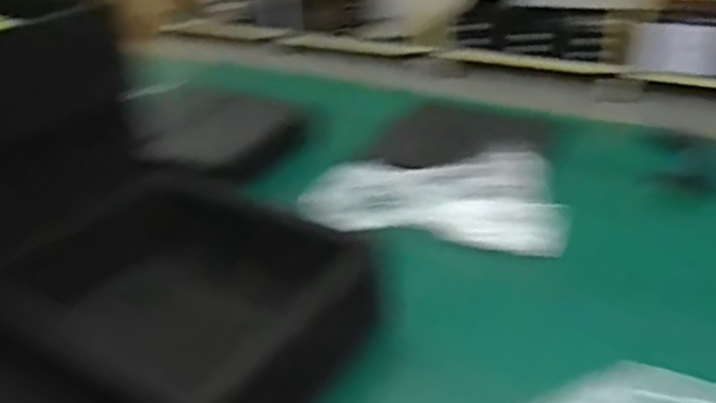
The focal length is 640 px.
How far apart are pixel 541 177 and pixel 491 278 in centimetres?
19.0

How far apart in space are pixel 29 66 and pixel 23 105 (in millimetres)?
51

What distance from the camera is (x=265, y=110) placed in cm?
124.6

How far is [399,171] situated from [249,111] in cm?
37.7

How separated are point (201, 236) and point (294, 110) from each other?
42.3 centimetres

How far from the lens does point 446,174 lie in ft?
3.275

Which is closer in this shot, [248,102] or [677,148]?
[677,148]

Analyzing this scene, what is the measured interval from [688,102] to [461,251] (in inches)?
83.45

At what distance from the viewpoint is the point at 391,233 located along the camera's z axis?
85.8cm

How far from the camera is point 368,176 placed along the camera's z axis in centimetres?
99.9

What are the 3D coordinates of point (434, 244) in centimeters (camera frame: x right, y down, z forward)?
(10.2, 5.7, 86.0)

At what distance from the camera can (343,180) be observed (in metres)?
0.988

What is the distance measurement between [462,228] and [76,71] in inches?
21.42

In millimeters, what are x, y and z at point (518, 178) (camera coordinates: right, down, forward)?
(240, -34, 956)

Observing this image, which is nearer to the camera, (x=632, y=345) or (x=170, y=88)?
(x=632, y=345)

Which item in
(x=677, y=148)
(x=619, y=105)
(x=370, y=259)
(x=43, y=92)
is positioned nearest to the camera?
(x=370, y=259)

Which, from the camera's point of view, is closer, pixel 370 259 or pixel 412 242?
pixel 370 259

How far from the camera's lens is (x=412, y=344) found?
825mm

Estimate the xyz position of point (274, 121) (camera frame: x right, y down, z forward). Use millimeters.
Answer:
(-162, -156, 1247)

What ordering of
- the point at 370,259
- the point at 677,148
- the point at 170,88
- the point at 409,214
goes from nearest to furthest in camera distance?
the point at 370,259
the point at 409,214
the point at 677,148
the point at 170,88

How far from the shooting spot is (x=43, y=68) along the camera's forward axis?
78.5cm

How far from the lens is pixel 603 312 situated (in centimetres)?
82.4

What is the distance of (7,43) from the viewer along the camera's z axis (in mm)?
751
